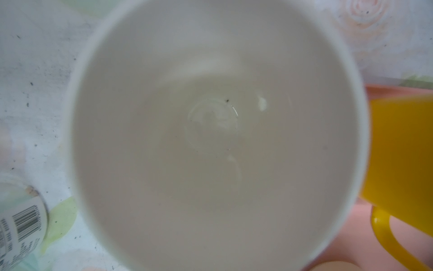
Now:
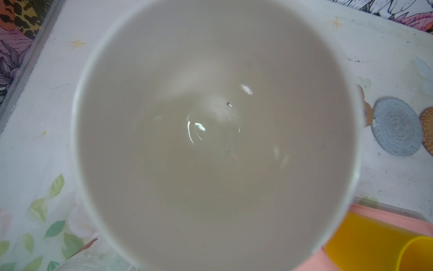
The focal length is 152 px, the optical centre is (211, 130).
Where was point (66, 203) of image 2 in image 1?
out of view
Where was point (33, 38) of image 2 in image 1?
out of view
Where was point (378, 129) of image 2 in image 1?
out of view
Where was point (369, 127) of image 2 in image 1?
out of view
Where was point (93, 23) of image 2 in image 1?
out of view
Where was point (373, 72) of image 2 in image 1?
out of view
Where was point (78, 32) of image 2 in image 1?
out of view
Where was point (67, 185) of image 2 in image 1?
out of view
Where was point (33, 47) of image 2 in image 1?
out of view
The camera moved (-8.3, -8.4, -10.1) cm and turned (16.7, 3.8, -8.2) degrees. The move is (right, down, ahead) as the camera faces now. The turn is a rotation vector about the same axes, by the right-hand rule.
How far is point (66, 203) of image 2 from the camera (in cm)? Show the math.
In image 1: out of view, so can't triangulate
Depth by eye ≈ 21.8 cm
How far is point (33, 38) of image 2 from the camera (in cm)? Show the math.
In image 1: out of view, so can't triangulate
Depth by eye ≈ 29.7 cm
